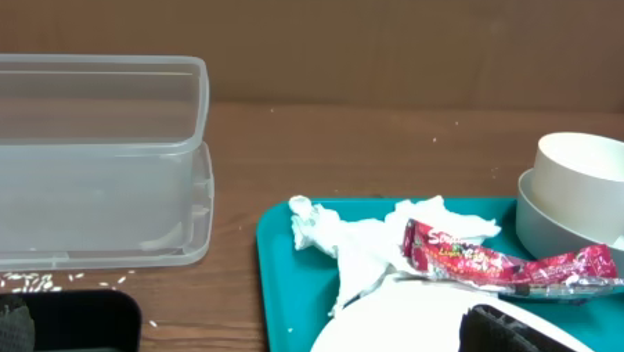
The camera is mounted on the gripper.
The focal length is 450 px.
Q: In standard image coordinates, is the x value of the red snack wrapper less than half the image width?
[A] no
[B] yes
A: A
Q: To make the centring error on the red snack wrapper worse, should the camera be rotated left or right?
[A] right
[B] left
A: B
